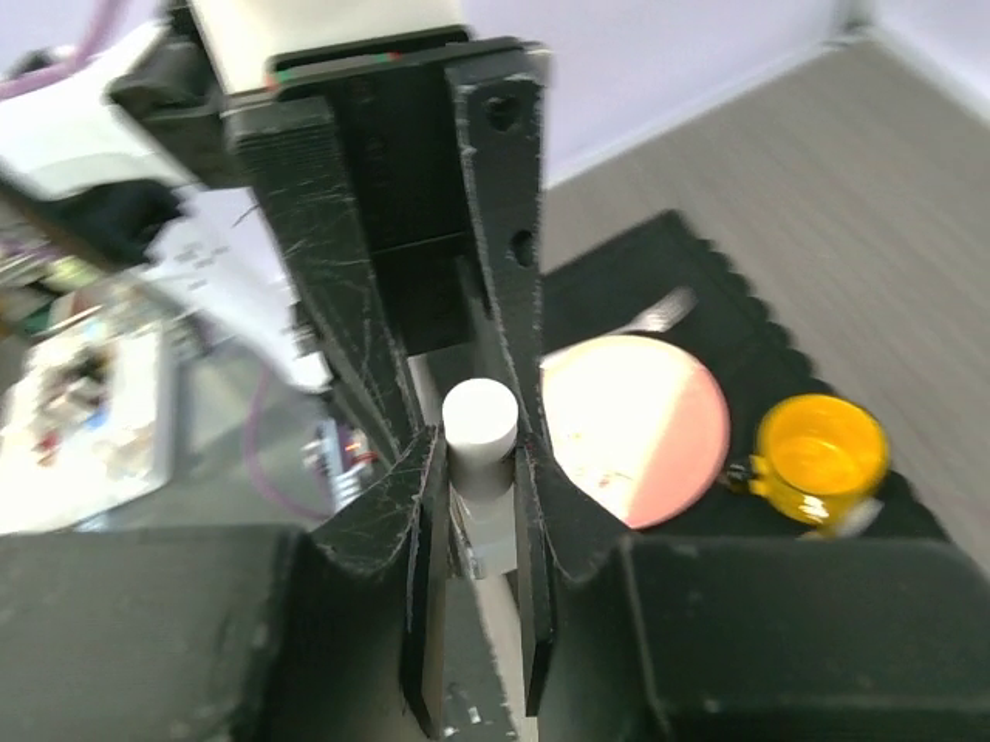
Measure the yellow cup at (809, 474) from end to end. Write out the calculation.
Real size: about 10.8 cm
Endpoints: (789, 516), (847, 400)
Apparent size = sqrt((847 - 789)^2 + (516 - 400)^2) = 130 px
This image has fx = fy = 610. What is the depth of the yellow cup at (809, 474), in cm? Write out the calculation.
Distance from the camera = focal length * real size / apparent size = 610 * 10.8 / 130 = 50.7 cm
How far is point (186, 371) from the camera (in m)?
0.889
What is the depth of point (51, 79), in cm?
34.0
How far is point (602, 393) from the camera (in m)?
0.637
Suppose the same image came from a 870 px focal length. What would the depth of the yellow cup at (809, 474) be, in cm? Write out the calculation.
Distance from the camera = focal length * real size / apparent size = 870 * 10.8 / 130 = 72.3 cm
